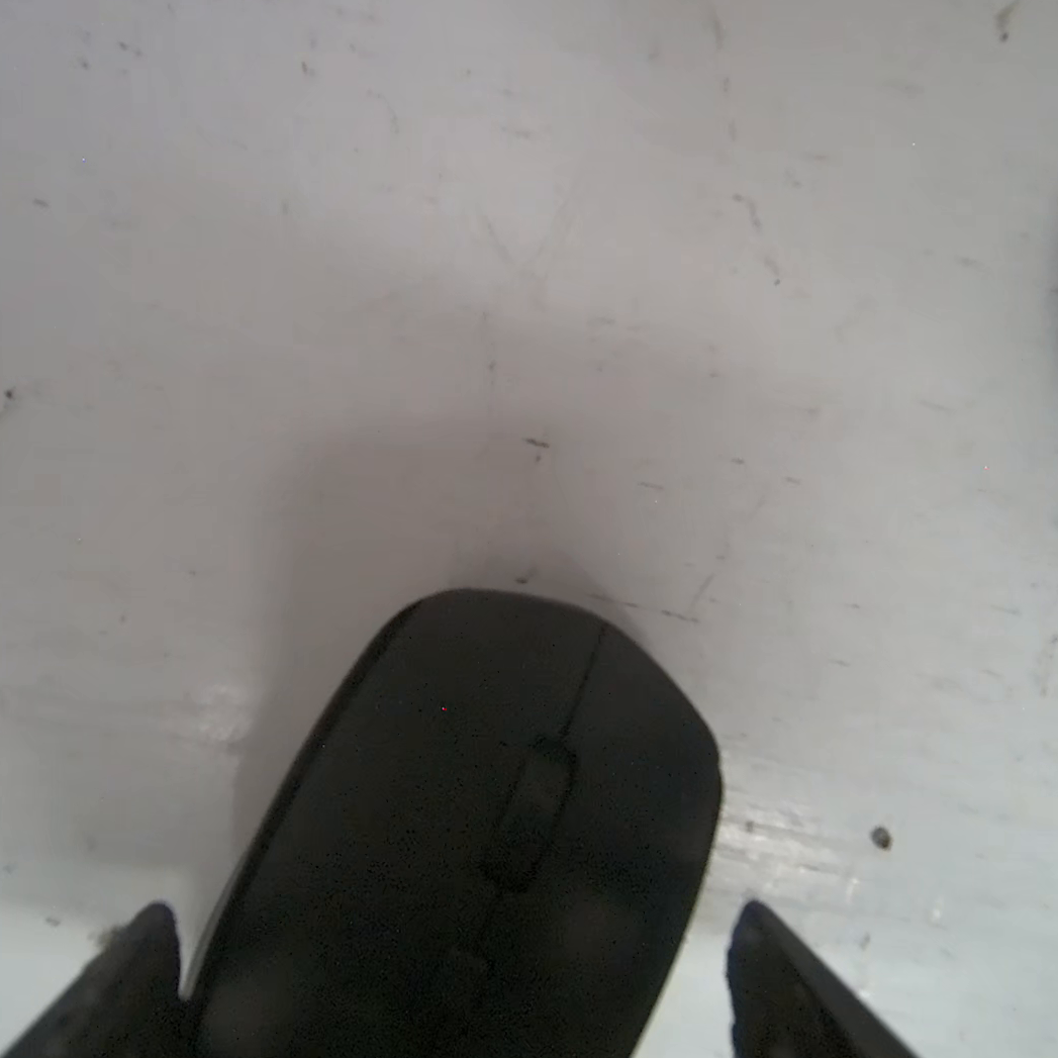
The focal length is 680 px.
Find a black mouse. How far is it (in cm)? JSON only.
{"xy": [428, 756], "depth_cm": 8.4}
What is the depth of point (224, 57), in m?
0.089
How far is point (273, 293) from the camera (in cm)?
9.5
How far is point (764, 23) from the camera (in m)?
0.088
